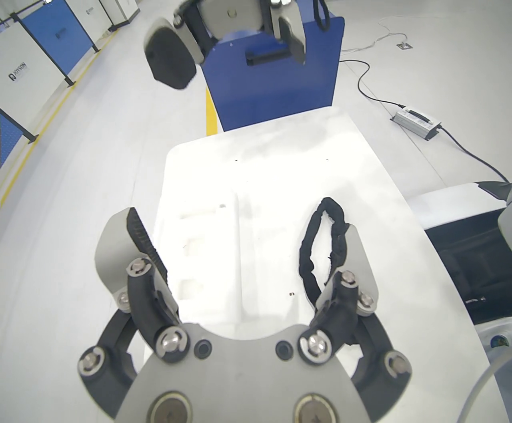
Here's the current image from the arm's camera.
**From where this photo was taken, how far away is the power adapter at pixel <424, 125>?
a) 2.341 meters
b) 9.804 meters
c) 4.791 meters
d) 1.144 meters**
d

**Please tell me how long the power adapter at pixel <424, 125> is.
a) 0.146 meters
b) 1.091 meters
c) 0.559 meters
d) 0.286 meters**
d

